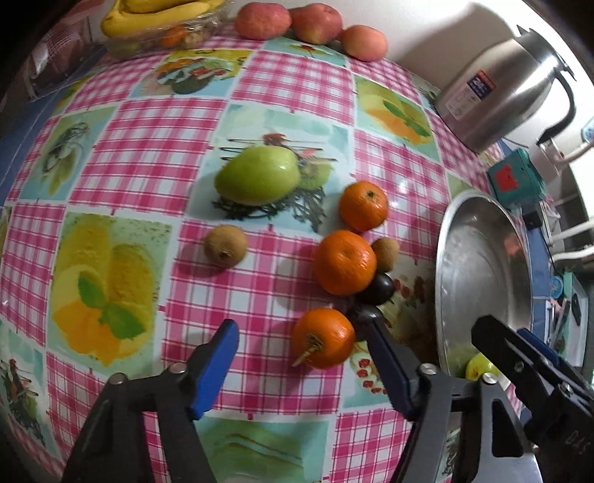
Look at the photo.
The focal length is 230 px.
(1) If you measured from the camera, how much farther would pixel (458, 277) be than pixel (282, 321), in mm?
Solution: 48 mm
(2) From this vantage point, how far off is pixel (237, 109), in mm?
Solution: 168 mm
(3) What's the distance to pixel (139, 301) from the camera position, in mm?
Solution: 122 mm
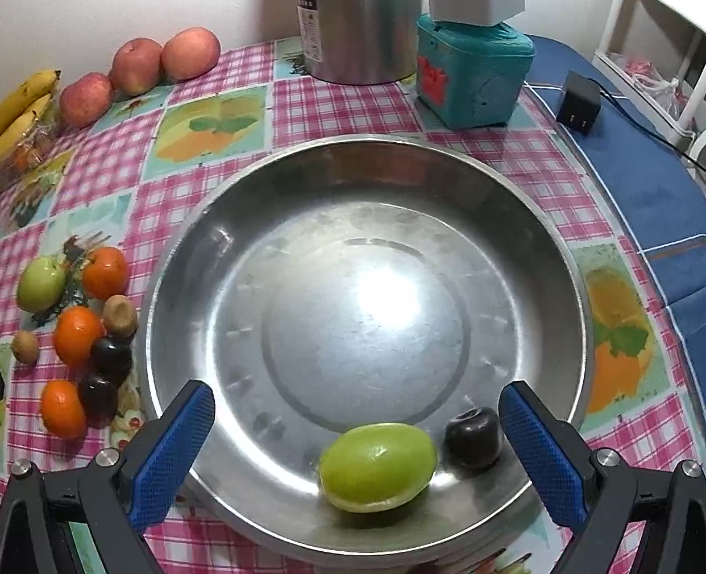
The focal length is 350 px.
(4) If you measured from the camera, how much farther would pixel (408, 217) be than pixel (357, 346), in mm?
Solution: 35 mm
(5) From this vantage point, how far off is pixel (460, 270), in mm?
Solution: 202 mm
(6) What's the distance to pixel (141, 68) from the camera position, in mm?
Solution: 310 mm
